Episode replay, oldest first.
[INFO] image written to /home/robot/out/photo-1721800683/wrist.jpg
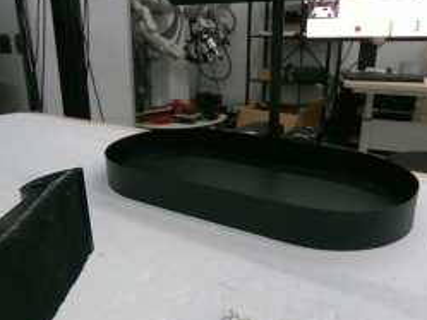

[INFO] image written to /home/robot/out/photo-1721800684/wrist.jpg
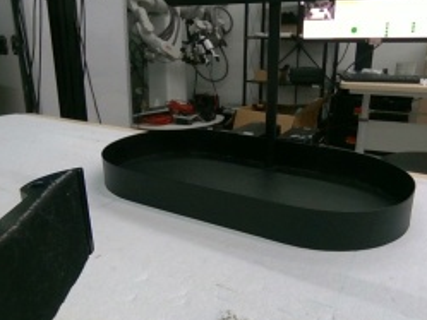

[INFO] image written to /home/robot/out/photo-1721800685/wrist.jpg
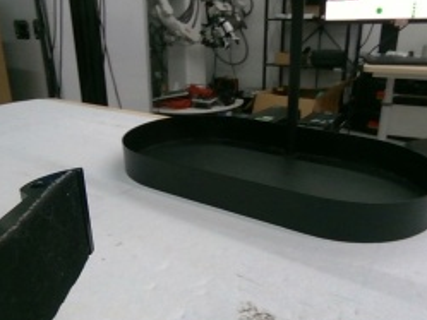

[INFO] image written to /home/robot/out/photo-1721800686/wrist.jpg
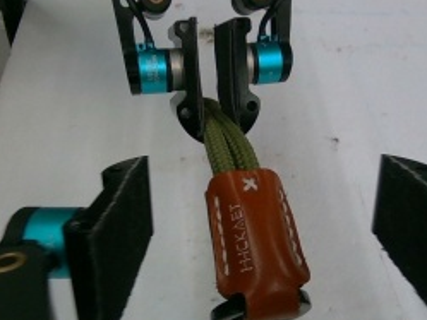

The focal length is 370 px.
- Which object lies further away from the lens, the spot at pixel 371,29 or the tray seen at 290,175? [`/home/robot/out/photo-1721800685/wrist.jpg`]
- the spot at pixel 371,29
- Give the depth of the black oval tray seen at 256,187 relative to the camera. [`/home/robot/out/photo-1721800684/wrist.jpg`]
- 36.1 centimetres
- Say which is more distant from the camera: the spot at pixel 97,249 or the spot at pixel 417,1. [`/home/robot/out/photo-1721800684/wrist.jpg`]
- the spot at pixel 417,1
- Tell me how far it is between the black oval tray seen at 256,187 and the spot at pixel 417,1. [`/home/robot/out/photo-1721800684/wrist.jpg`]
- 155.8 centimetres
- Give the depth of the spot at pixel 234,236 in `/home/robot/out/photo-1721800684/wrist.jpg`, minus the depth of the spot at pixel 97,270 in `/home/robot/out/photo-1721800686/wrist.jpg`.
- 20.3 centimetres
